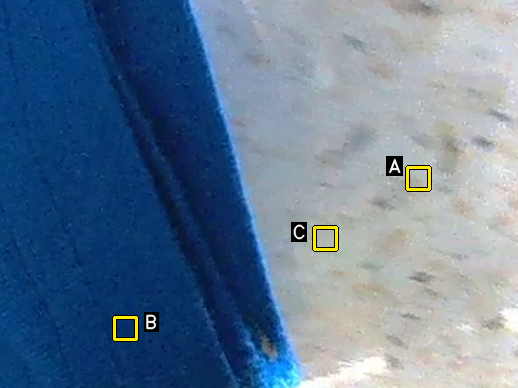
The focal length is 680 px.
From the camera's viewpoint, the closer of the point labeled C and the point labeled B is the point labeled B.
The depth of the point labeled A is 102 mm.
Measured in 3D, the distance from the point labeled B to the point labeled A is 47 mm.
